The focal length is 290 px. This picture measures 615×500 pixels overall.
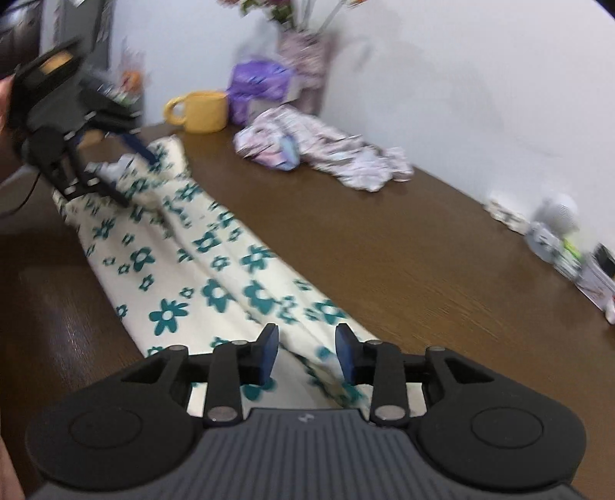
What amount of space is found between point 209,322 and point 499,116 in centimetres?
61.5

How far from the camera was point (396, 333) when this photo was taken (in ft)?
0.819

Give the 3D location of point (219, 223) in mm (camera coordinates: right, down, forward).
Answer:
(-96, -40, 299)

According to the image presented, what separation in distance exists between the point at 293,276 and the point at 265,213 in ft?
0.397

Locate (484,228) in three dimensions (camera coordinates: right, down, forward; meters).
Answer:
(0.319, -0.057, 0.446)

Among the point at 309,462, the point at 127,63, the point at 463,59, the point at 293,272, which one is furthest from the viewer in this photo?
the point at 127,63

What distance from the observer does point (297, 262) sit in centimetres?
29.6

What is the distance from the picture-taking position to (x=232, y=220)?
1.013 ft

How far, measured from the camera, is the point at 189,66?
1003 millimetres

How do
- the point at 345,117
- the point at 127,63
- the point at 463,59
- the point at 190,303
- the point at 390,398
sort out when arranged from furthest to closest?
the point at 127,63, the point at 345,117, the point at 463,59, the point at 190,303, the point at 390,398

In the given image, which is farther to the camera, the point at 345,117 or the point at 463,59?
the point at 345,117

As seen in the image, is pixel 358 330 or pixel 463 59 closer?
pixel 358 330

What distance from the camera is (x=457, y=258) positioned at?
1.169ft

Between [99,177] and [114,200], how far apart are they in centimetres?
3.2

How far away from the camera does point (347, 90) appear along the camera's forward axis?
63.7 cm

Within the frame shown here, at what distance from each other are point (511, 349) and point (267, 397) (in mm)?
268

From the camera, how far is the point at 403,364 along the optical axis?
8.6cm

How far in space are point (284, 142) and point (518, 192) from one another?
0.484m

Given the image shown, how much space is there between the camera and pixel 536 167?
16.54 inches

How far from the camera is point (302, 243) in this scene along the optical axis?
0.321 meters

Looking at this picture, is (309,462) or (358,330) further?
(358,330)

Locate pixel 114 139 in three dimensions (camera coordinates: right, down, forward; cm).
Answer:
(-42.5, -26.5, 48.2)

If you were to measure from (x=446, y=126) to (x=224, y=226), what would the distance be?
0.518m
